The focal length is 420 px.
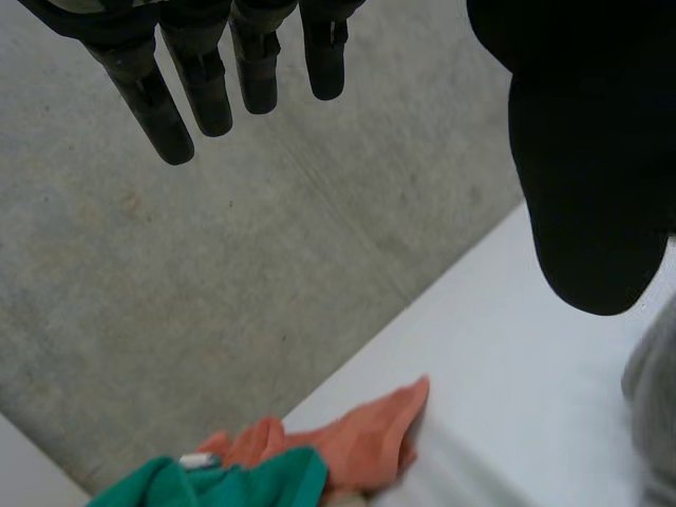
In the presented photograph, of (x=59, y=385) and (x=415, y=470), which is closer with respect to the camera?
(x=415, y=470)

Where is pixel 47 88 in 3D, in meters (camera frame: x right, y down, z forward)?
(-0.416, -0.241, 0.586)

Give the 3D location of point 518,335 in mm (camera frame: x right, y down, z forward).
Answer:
(187, 82, 433)

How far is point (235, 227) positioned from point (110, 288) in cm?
20.3

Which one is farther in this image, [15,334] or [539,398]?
[15,334]

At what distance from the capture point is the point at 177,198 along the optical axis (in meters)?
0.63

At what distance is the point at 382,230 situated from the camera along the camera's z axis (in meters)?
0.71

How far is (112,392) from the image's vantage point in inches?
24.26

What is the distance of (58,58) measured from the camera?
0.59 m

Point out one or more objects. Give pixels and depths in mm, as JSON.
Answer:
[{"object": "orange cloth", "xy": [370, 437], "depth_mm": 377}, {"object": "teal cloth", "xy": [238, 481], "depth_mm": 342}]

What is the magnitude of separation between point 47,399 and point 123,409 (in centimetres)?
10.4

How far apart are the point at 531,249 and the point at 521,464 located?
0.35 meters

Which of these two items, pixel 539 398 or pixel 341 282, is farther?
pixel 341 282

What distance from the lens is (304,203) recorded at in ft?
2.22

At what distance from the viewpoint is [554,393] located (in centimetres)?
33.6

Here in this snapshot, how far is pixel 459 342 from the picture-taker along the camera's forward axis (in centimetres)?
49.8

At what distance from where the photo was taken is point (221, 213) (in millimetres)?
647

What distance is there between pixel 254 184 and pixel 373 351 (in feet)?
1.06
